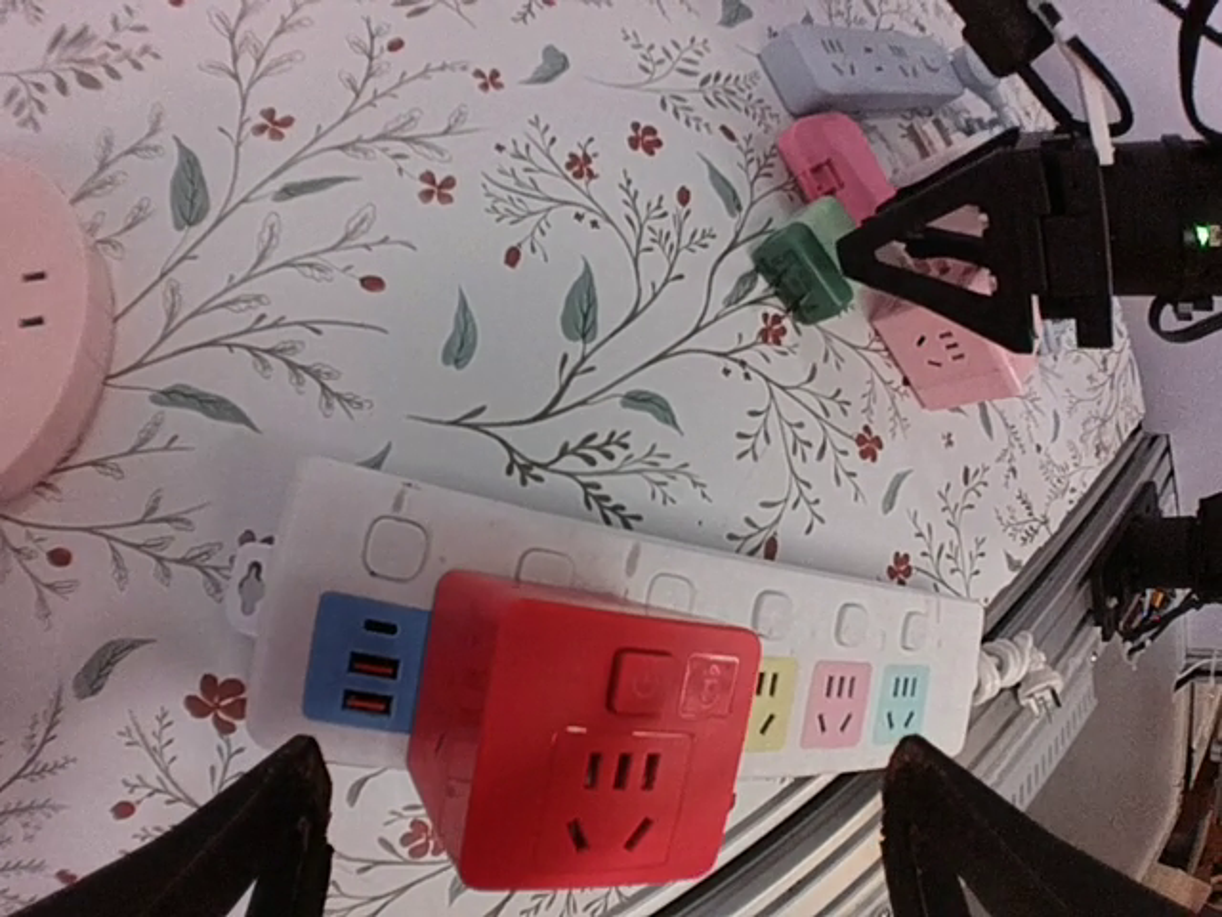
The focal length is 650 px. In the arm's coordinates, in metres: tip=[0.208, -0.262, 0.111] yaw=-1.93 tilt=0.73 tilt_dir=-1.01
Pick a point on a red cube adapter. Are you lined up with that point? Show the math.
Red cube adapter: pixel (579, 736)
Spot straight below the gripper: (553, 749)
Offset right in the image: about 0.006 m
Offset up in the image: about 0.002 m
Image right, in the arm's axes = (cos(yaw), sin(yaw)) = (cos(-1.93), sin(-1.93)) = (-0.352, -0.936)
Image up, in the arm's axes = (-sin(yaw), cos(yaw)) = (0.936, -0.352)
Move = offset right * image right + offset up * image up = 0.006 * (-0.352, -0.936) + 0.002 * (0.936, -0.352) = (0.000, -0.006) m
Goal = tip + move = (0.208, -0.262) + (0.000, -0.006) = (0.208, -0.268) m
Distance to move = sqrt(0.000^2 + (-0.006)^2) = 0.006 m
Lined up (within 0.02 m)? 0.006 < 0.02, so yes
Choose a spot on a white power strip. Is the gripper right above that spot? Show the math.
White power strip: pixel (867, 667)
Spot straight below the gripper: (553, 749)
Offset right in the image: about 0.157 m
Offset up in the image: about -0.015 m (measured parallel to the ground, though from here the point appears above the landing spot)
Image right, in the arm's axes = (cos(yaw), sin(yaw)) = (cos(-1.93), sin(-1.93)) = (-0.352, -0.936)
Image up, in the arm's axes = (-sin(yaw), cos(yaw)) = (0.936, -0.352)
Move = offset right * image right + offset up * image up = 0.157 * (-0.352, -0.936) + (-0.015) * (0.936, -0.352) = (-0.069, -0.142) m
Goal = tip + move = (0.208, -0.262) + (-0.069, -0.142) = (0.139, -0.404) m
Distance to move = sqrt((-0.069)^2 + (-0.142)^2) = 0.158 m
Lined up (within 0.02 m)? 0.158 >= 0.02, so no
